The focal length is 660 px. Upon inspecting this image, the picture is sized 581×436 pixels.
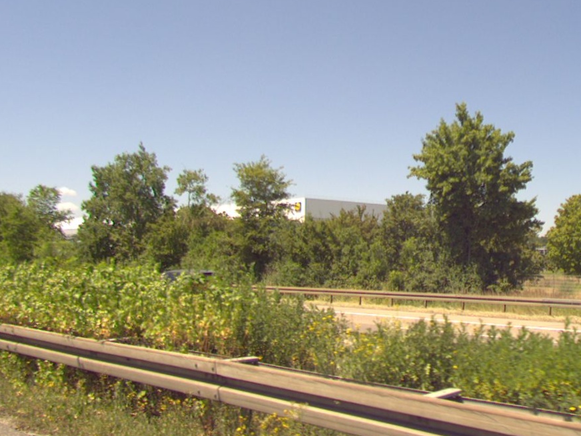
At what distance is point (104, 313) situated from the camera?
7.07m

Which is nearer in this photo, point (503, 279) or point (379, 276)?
point (503, 279)

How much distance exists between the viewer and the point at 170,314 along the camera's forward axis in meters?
6.64

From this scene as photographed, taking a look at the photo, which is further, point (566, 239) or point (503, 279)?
point (566, 239)

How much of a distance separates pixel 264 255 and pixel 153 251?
11.9 meters

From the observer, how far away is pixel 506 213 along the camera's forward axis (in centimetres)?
2854

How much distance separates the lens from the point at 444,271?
30527mm

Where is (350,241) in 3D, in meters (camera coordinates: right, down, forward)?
(3.30, 1.21, 36.16)

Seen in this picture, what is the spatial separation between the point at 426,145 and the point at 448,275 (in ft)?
20.6

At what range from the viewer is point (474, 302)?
25.6 meters

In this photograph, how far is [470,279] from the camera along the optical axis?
96.1 ft

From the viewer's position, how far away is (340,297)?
31591mm

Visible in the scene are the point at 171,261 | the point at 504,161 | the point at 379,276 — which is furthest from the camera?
the point at 171,261

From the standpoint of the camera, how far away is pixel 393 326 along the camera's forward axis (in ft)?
20.4

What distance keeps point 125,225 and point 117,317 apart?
50610 millimetres

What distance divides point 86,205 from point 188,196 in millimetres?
16378

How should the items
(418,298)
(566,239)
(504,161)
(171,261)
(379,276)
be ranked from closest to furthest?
1. (418,298)
2. (504,161)
3. (379,276)
4. (171,261)
5. (566,239)

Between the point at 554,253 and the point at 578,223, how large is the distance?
12.0 feet

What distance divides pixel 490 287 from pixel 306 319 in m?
24.5

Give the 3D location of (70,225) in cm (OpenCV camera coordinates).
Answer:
(-2281, 86, 7504)

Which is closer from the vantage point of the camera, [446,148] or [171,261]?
[446,148]

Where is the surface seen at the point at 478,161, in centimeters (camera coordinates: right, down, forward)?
(840, -248, 2905)

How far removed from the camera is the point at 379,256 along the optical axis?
34.3m
